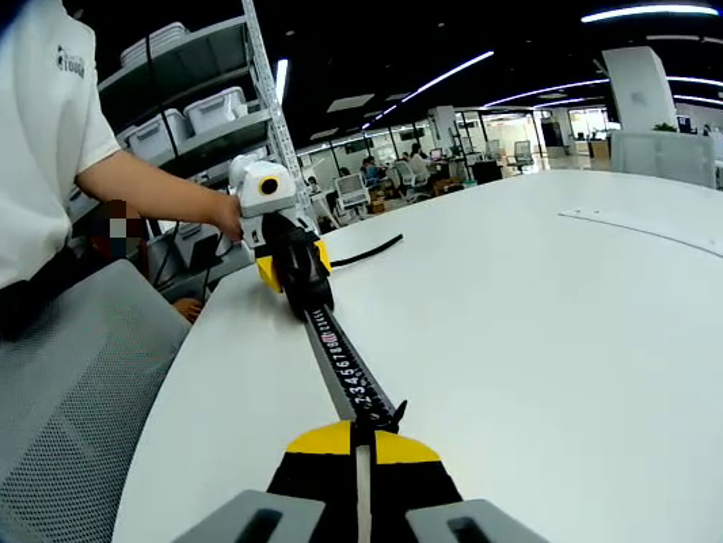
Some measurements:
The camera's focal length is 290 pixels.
Is the surface at 575,197 more in the foreground than the surface at 417,406? Reply YES or NO.
NO
Does the surface at 404,300 lie farther from the camera than the surface at 334,451? Reply YES or NO.
YES
Where along the depth axis is the surface at 343,451, counting from the camera? Measure in millimeters. No need to be exact.
84 mm
What's the camera's distance to the surface at 387,236? Measure in millimeters. No need to be exact.
495 mm
If I'm looking through this camera, how far away is the surface at 517,475? Measure in millimeters. No need to be exact.
81 mm
